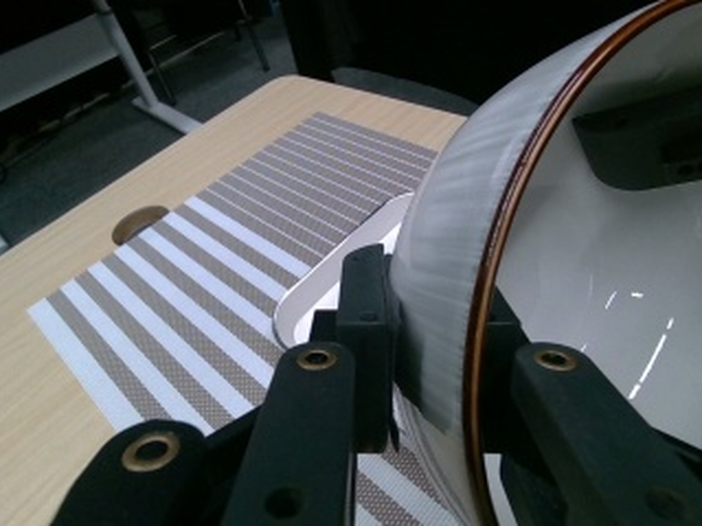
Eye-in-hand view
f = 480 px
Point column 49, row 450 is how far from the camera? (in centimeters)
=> 26.9 cm or so.
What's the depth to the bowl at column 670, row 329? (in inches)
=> Estimated at 5.9 in.
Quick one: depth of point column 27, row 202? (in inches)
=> Looks like 66.1 in.
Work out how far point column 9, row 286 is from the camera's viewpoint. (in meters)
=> 0.376 m from the camera.
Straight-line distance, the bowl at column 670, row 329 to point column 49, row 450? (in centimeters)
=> Roughly 30.7 cm.
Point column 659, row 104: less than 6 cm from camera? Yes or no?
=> No.
